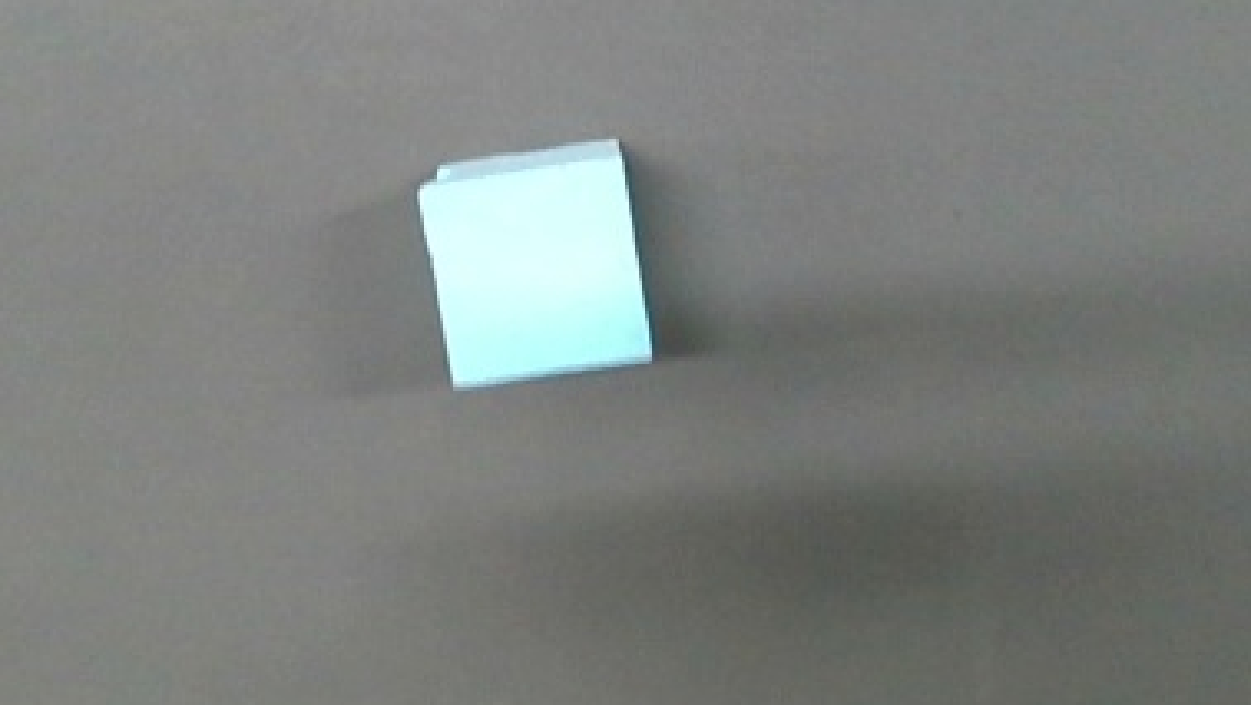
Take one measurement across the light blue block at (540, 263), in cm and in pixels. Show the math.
True span ~ 5.8 cm
Edges: (436, 280), (639, 249)
Apparent span = sqrt((639 - 436)**2 + (280 - 249)**2) = 205 px
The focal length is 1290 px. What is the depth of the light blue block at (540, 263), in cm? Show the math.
Depth = focal length * true span / apparent span = 1290 * 5.8 / 205 = 36.5 cm
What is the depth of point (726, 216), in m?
0.420
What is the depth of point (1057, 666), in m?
0.449
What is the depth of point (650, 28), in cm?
40.8
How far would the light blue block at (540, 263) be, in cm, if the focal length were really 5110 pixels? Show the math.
Depth = focal length * true span / apparent span = 5110 * 5.8 / 205 = 144.6 cm
